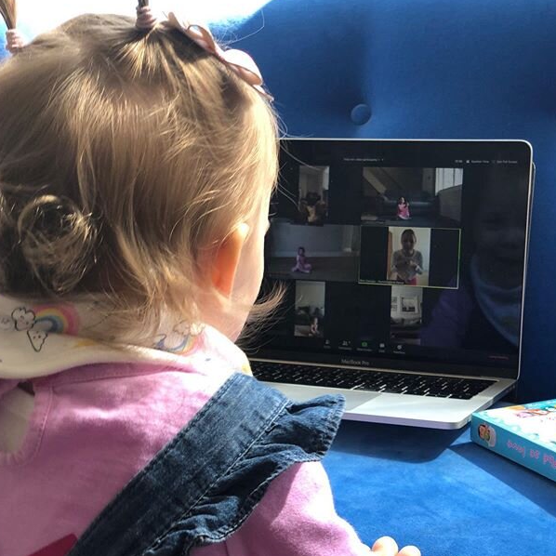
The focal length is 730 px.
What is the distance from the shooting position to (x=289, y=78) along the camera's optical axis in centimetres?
108

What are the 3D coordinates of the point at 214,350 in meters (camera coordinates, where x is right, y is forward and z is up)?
(-0.04, 0.50, -0.05)

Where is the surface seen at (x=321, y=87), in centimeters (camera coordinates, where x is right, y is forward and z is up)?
(6, 107, 28)

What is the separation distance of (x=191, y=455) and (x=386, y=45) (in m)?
0.75

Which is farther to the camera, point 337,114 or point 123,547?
point 337,114

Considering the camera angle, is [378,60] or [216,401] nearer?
[216,401]

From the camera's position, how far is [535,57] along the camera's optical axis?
930mm

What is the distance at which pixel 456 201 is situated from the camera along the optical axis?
89 cm

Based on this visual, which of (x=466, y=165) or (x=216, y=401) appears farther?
(x=466, y=165)

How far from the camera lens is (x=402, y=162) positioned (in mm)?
921

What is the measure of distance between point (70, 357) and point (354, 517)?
11.1 inches

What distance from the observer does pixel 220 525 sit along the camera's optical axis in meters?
0.42

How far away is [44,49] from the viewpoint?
50 centimetres

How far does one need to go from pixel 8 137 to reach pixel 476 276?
605 mm

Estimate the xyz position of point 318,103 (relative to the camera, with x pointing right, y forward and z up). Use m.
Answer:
(0.06, 1.08, 0.26)

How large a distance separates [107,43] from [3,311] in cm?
19

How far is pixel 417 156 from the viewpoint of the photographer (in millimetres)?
913

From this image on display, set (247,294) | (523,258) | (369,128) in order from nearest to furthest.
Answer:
(247,294)
(523,258)
(369,128)

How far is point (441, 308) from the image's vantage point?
3.00 feet

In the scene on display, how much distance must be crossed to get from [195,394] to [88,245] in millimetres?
111

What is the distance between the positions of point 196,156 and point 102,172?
63mm

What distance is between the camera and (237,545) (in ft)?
1.46

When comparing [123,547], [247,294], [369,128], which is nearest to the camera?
[123,547]
